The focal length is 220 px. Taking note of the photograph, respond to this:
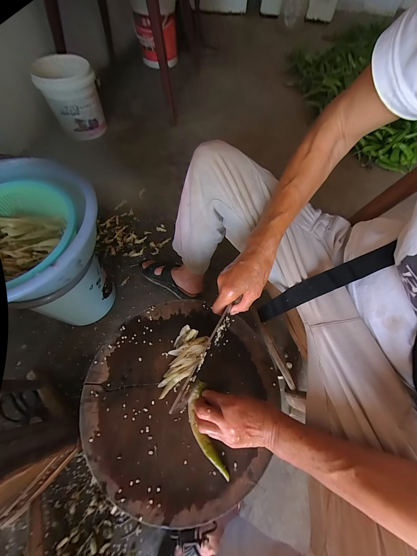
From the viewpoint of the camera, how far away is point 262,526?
1.755 feet

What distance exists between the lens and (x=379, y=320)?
0.998 feet

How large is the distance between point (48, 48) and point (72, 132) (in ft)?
0.88

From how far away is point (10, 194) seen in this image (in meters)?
0.49

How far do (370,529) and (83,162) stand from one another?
5.038 ft

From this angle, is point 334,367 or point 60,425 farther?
point 60,425

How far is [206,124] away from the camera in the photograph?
1.21 m

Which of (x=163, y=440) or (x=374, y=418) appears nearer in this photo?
(x=374, y=418)

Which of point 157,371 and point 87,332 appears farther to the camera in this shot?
point 87,332

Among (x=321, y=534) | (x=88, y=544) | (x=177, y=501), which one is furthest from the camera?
(x=88, y=544)

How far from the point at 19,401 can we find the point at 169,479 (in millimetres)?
512

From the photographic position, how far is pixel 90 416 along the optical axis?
377 mm

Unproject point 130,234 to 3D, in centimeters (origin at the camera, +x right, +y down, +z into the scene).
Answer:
(-31.8, -17.5, 88.6)

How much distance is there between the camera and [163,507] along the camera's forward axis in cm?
33.2

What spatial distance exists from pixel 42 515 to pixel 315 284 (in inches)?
31.63

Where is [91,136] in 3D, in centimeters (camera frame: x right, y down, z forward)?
(-57.3, -69.1, 106.6)

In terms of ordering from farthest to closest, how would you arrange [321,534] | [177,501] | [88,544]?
[88,544] → [177,501] → [321,534]

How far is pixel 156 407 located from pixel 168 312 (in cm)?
17.4

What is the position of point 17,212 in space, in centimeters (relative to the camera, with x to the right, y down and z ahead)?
(-45.4, -15.6, 51.8)

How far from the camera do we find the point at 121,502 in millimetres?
333

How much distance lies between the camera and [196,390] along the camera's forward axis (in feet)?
1.28

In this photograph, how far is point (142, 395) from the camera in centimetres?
39.5

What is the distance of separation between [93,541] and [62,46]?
1.53 m
